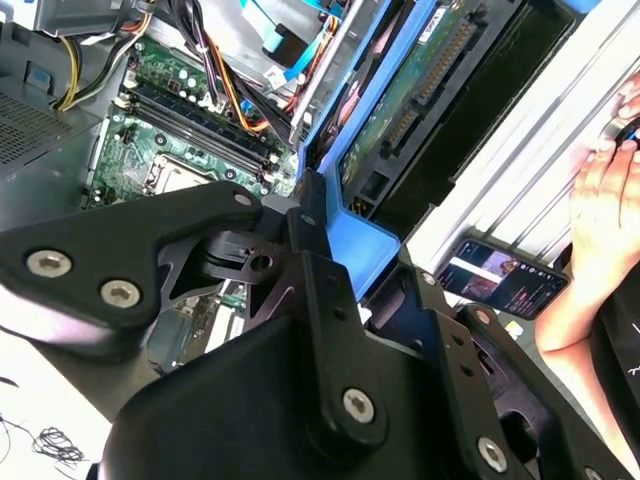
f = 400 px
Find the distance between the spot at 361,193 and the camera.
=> About 0.131m.
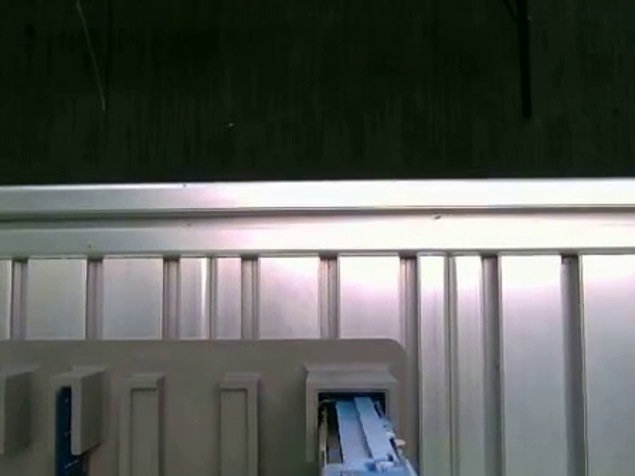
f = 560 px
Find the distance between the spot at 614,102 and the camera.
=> About 1.085m.
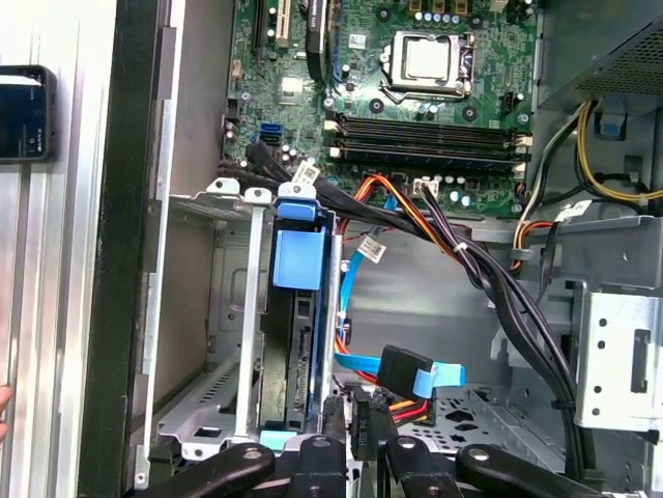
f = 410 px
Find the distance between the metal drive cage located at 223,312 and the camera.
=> About 0.342m.
